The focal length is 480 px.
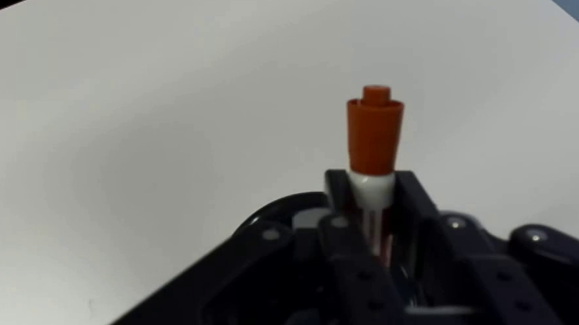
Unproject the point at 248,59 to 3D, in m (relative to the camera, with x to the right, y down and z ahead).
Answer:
(-0.033, -0.083, 0.380)

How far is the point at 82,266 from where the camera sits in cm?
30.4

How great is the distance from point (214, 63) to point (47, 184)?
151mm

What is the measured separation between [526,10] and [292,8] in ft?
0.67

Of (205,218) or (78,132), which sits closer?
(205,218)

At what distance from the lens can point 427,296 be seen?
130 millimetres

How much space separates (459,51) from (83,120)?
0.30 metres

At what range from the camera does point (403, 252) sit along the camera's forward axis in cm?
14.8

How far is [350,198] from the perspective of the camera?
0.487ft

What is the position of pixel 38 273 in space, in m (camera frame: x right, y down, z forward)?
(-0.158, 0.070, 0.300)

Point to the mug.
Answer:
(277, 204)

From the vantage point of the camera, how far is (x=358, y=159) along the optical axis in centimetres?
15.8

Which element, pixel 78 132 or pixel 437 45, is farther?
pixel 437 45

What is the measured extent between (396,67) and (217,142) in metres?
0.16

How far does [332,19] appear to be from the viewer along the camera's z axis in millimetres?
403

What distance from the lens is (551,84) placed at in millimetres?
385

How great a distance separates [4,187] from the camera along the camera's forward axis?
1.062ft

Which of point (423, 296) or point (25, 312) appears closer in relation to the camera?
point (423, 296)
